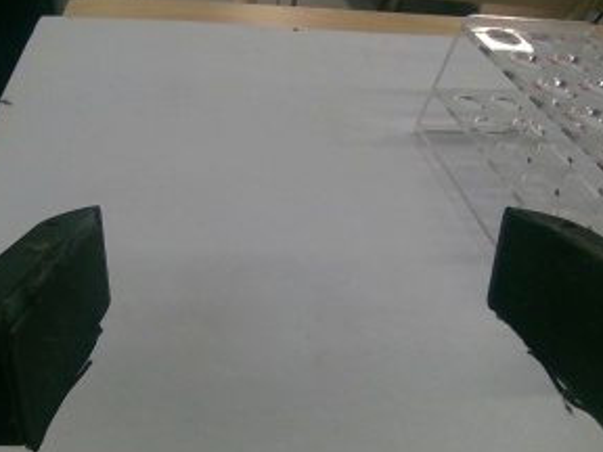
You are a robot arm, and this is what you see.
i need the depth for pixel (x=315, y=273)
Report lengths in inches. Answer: Approx. 8.0 in
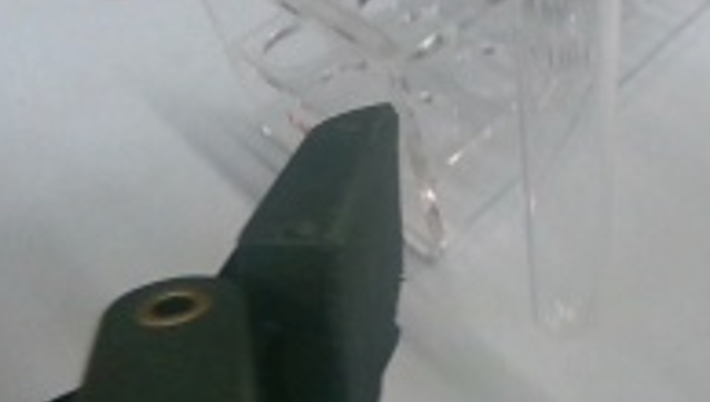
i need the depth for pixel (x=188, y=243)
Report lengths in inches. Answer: Approx. 9.2 in
